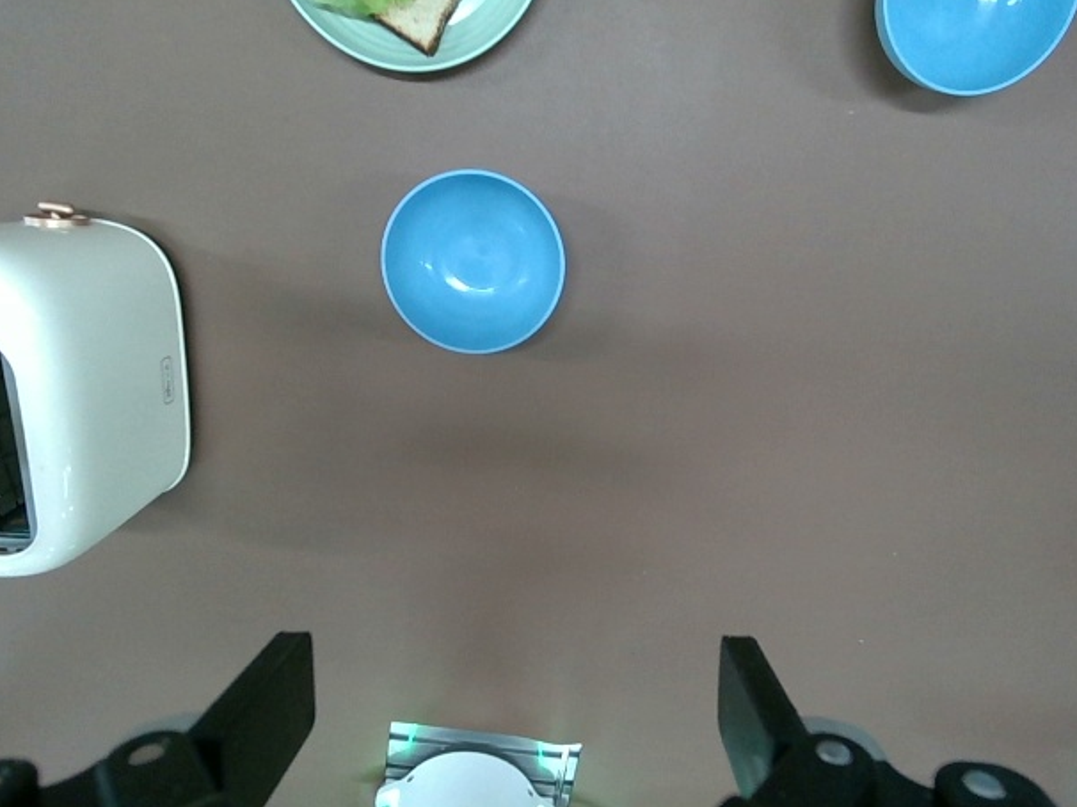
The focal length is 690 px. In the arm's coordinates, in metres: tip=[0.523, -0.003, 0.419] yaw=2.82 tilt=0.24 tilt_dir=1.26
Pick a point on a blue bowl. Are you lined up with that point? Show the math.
Blue bowl: at (473, 258)
Spot straight below the gripper: (546, 312)
Error right in the picture ≈ -0.058 m
Error up in the picture ≈ 0.035 m
Picture right, in the arm's axes = (cos(yaw), sin(yaw)) = (cos(2.82), sin(2.82)) = (-0.949, 0.316)
Picture up, in the arm's axes = (-sin(yaw), cos(yaw)) = (-0.316, -0.949)
Move = error right × picture right + error up × picture up = -0.058 × (-0.949, 0.316) + 0.035 × (-0.316, -0.949) = (0.044, -0.052) m
Target = tip + move = (0.523, -0.003) + (0.044, -0.052) = (0.567, -0.055) m
Distance to move = √(0.044² + (-0.052)²) = 0.068 m
Lined up (within 0.02 m)? 0.068 ≥ 0.02, so no
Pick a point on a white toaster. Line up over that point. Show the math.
White toaster: at (87, 409)
Spot straight below the gripper: (546, 312)
Error right in the picture ≈ -0.302 m
Error up in the picture ≈ -0.039 m
Picture right, in the arm's axes = (cos(yaw), sin(yaw)) = (cos(2.82), sin(2.82)) = (-0.949, 0.316)
Picture up, in the arm's axes = (-sin(yaw), cos(yaw)) = (-0.316, -0.949)
Move = error right × picture right + error up × picture up = -0.302 × (-0.949, 0.316) + (-0.039) × (-0.316, -0.949) = (0.299, -0.058) m
Target = tip + move = (0.523, -0.003) + (0.299, -0.058) = (0.822, -0.061) m
Distance to move = √(0.299² + (-0.058)²) = 0.305 m
Lined up to begin with (within 0.02 m)? 0.305 ≥ 0.02, so no
